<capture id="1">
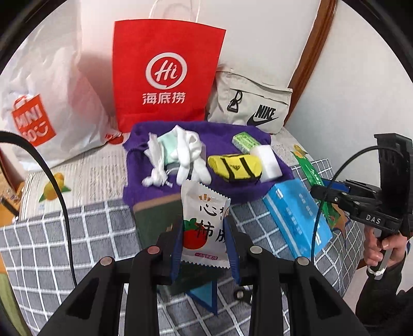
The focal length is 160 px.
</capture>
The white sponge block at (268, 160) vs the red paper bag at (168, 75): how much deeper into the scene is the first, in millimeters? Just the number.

59

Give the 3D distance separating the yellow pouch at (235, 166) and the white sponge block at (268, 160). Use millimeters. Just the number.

82

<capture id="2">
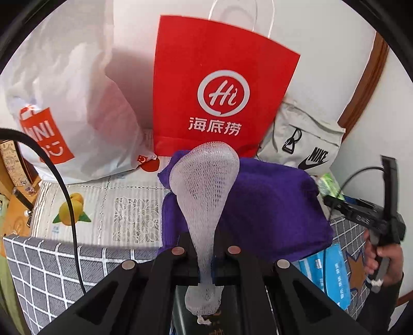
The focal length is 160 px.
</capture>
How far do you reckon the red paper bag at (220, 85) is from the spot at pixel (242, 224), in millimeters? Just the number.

232

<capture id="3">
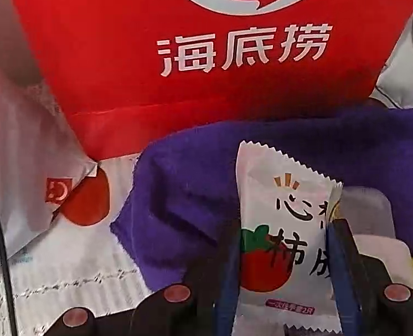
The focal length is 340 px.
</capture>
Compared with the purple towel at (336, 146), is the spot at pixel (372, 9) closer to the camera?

yes

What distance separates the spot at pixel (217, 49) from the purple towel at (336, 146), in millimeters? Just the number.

112

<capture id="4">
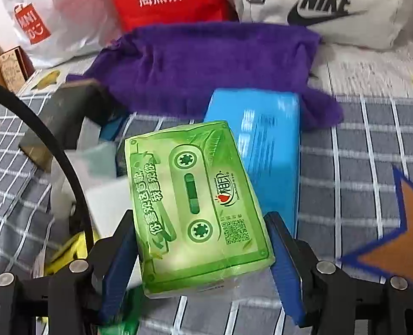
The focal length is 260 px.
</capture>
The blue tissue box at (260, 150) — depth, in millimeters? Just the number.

201

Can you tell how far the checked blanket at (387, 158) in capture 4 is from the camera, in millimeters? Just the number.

234

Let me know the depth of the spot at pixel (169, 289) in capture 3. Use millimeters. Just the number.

85

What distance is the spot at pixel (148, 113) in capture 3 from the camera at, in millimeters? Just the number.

206

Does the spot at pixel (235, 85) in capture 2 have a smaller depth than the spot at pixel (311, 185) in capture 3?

no

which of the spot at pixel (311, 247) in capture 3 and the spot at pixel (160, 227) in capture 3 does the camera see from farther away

spot at pixel (160, 227) in capture 3

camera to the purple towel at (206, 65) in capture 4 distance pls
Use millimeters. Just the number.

380

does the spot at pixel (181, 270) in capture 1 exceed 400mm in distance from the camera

no

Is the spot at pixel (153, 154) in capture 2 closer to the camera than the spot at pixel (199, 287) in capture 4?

no

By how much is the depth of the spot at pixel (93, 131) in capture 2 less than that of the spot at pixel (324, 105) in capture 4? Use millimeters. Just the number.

113

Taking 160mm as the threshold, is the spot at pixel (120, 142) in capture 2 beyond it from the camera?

yes

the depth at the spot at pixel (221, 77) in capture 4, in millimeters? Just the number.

354

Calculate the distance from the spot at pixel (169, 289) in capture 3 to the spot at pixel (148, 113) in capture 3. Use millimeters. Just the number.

139

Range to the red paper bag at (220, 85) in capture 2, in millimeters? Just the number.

212

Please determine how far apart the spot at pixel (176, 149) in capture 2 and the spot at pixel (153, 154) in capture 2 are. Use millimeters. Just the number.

52

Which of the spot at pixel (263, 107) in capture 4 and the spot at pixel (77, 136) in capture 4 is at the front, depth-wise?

spot at pixel (263, 107) in capture 4

